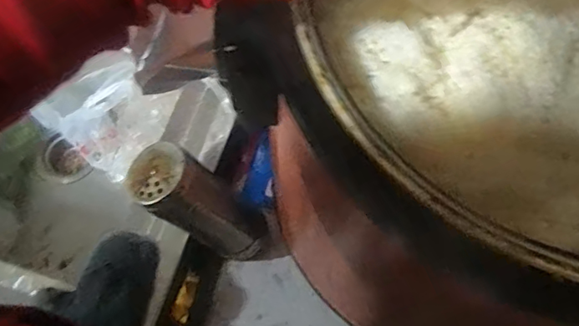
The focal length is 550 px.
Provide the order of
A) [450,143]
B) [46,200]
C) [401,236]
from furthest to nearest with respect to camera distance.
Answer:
[46,200] > [401,236] > [450,143]

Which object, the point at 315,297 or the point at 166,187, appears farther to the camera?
the point at 315,297

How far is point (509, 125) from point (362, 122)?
10.5cm

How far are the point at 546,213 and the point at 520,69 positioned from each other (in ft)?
0.295

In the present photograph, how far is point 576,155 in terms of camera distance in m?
0.357

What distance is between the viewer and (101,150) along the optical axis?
2.642 ft

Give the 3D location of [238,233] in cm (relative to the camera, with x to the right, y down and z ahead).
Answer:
(-5.1, 7.1, 55.0)

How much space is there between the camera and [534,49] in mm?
341

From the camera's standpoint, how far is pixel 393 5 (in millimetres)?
353

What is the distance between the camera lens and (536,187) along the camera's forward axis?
327 millimetres

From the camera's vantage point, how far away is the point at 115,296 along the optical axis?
520 mm

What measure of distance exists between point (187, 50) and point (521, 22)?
262 mm

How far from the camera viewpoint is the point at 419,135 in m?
0.315

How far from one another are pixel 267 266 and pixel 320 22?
0.319 meters

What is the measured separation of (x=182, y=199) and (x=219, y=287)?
14.8 cm

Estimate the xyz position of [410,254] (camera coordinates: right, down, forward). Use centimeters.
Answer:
(10.2, 7.7, 46.0)

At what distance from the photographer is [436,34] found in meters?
0.346

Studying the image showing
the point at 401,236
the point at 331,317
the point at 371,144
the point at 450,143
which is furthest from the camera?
the point at 331,317

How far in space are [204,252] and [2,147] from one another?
0.421 meters

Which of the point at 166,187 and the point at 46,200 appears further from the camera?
the point at 46,200

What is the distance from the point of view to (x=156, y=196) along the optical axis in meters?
0.468

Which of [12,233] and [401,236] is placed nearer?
[401,236]

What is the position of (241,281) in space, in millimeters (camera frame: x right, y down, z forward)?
(-52, 126, 586)
